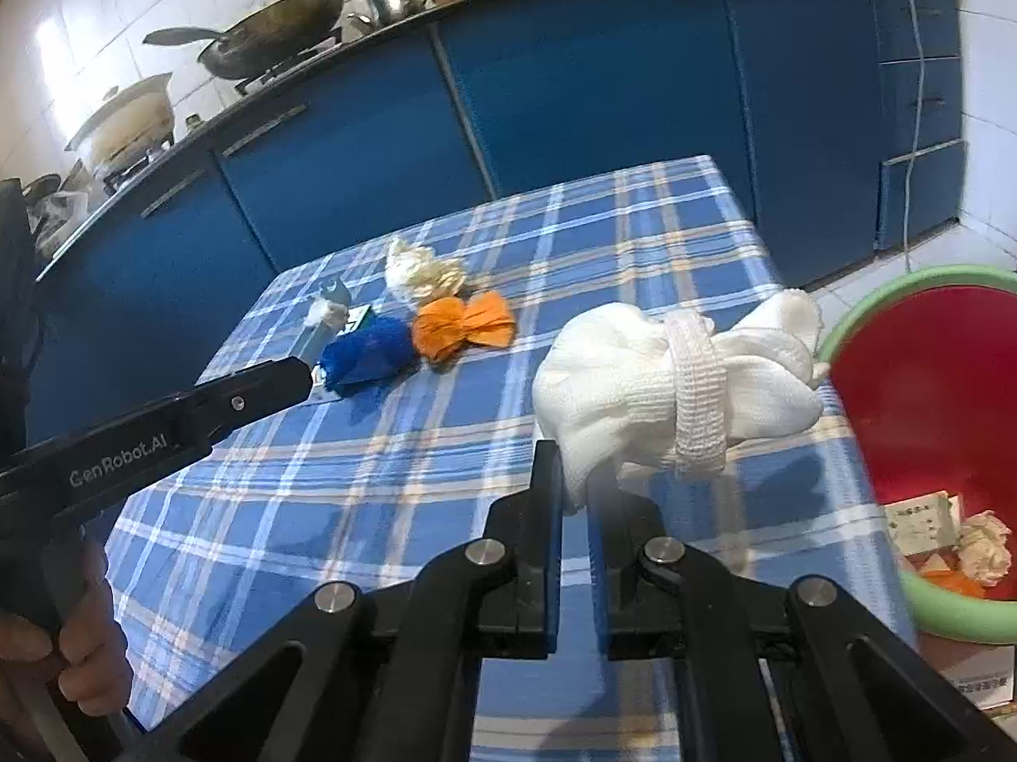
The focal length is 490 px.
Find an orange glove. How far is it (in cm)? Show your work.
Location: (451, 322)
Endpoints: (412, 337), (511, 313)
Size in the image = √((511 − 412)² + (337 − 313)²) = 102 px
True size ≈ 7.0 cm
Depth = focal length × true size ÷ size in the image = 490 × 7.0 ÷ 102 = 33.6 cm
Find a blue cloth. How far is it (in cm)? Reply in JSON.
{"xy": [314, 494], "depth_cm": 26.4}
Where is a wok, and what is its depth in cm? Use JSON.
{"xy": [292, 25], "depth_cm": 67.4}
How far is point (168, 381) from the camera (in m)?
0.766
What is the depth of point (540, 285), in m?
0.375
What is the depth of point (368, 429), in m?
0.299
